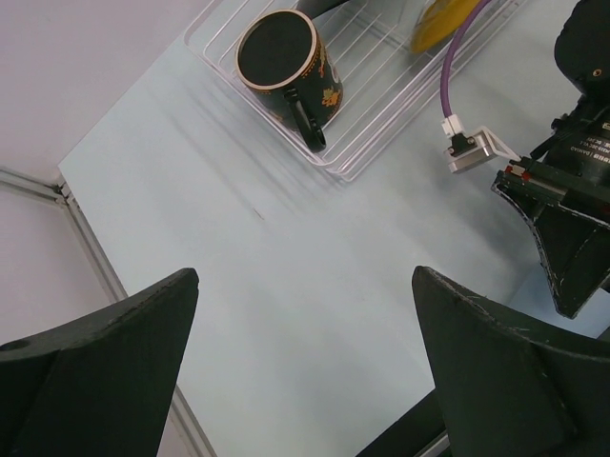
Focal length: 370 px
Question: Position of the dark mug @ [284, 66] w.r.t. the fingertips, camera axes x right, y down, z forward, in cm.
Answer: -2.5, -20.4, 26.9

